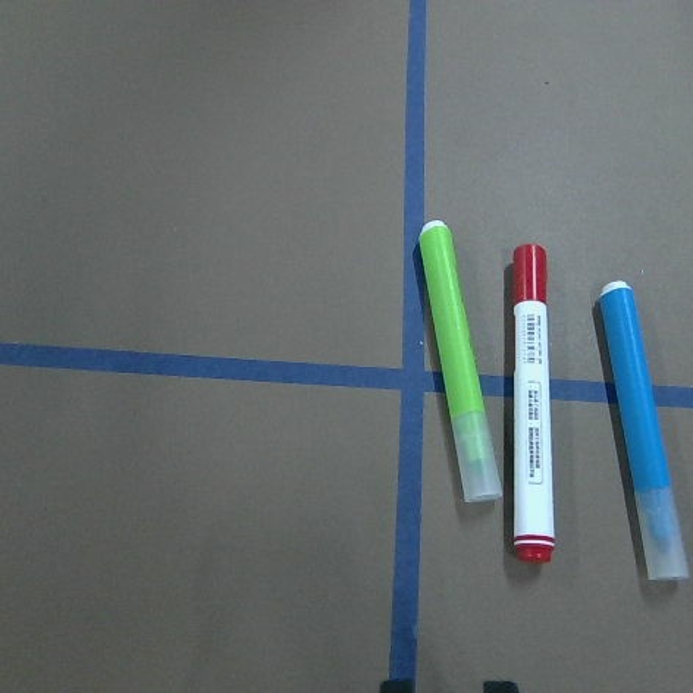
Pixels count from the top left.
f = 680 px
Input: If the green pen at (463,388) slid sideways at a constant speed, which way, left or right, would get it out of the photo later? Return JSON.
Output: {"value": "left"}
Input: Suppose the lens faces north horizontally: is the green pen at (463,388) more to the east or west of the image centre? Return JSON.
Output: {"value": "east"}
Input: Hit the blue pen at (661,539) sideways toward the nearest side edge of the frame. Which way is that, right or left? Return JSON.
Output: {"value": "right"}
